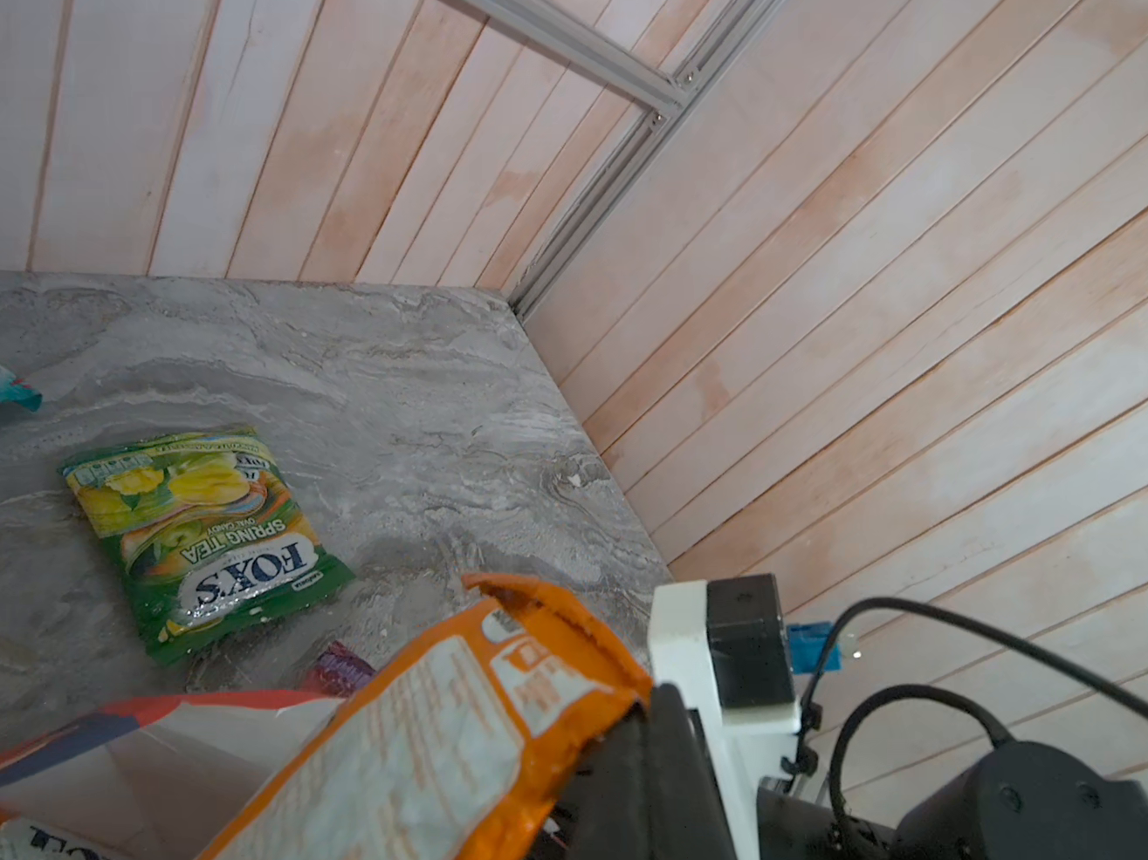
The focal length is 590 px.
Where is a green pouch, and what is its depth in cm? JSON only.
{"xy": [206, 535], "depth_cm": 42.5}
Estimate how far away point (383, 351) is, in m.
0.681
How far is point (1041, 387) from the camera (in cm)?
62.0
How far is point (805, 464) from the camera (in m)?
0.764
